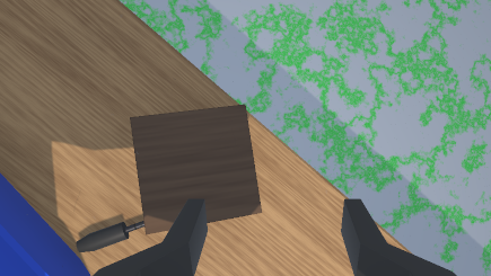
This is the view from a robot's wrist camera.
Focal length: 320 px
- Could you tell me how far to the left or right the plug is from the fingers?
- left by 9.2 centimetres
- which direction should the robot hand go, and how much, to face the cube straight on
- left by 3.6 centimetres and up by 0.8 centimetres
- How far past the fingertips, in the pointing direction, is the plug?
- 3.8 centimetres
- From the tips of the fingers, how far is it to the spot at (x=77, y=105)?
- 14.2 centimetres
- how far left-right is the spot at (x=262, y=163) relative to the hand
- left by 0.8 centimetres
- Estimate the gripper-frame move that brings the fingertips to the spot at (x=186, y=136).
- left by 4.1 centimetres, up by 2.0 centimetres and forward by 3.4 centimetres
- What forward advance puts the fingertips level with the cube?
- 2.8 centimetres
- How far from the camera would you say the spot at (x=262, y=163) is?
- 20.7 centimetres
